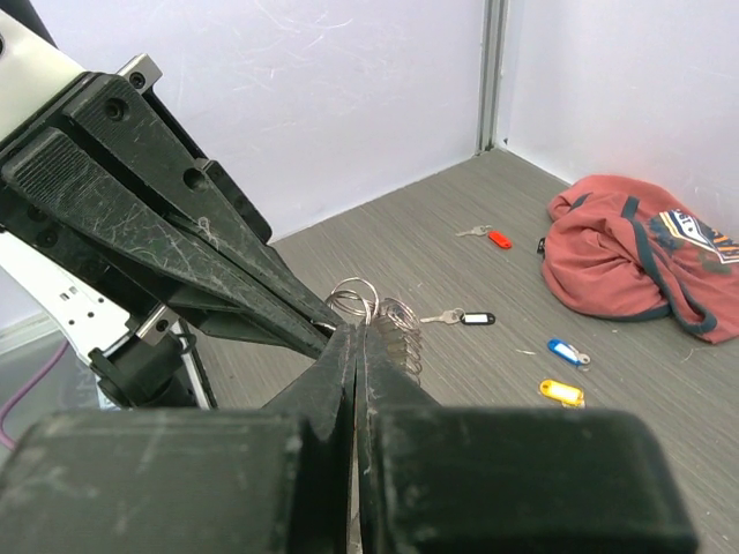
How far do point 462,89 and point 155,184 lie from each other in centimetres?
86.7

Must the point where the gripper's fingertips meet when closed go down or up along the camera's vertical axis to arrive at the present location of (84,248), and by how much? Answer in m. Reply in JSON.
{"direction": "up", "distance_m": 0.030}

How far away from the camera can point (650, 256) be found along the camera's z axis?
60.0cm

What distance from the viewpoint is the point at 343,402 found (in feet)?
0.282

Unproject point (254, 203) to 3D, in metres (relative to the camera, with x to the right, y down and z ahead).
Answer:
(-0.197, -0.142, 0.822)

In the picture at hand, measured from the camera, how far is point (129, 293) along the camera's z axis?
0.640ft

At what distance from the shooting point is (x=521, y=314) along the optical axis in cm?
63.1

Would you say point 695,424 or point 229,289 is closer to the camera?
point 229,289

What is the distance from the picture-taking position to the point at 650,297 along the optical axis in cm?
58.6

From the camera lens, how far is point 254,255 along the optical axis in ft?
0.538

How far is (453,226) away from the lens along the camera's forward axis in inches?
30.97

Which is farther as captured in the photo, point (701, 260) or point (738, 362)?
point (701, 260)

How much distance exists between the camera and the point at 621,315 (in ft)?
1.918

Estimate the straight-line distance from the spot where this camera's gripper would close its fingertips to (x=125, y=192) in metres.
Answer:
0.091

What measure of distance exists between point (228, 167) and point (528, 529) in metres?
0.795

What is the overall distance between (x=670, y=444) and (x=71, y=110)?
58.4 centimetres

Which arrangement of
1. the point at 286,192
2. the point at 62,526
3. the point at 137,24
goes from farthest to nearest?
1. the point at 286,192
2. the point at 137,24
3. the point at 62,526

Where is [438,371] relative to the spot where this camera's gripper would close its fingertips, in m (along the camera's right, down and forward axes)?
(0.098, 0.096, 0.430)

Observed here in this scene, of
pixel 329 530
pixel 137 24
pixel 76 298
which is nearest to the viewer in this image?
pixel 329 530

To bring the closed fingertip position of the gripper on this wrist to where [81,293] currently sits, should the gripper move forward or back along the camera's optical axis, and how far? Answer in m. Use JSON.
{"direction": "forward", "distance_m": 0.311}

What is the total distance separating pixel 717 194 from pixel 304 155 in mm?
643

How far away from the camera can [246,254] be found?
163mm

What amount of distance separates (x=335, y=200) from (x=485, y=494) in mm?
893

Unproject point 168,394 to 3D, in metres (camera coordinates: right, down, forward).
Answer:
(-0.226, 0.130, 0.523)

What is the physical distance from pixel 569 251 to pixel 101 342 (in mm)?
601

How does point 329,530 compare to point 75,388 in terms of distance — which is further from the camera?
point 75,388

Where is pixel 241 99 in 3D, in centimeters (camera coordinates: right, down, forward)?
(-19.0, -28.5, 70.5)
